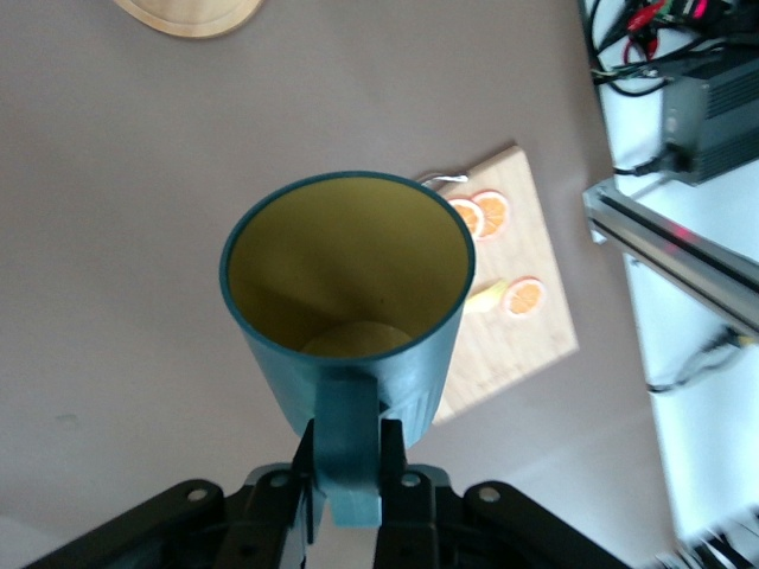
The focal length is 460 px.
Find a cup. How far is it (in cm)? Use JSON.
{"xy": [346, 273], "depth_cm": 19.5}
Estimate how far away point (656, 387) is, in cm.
79.6
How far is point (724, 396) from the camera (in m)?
0.88
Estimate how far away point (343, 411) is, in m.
0.12
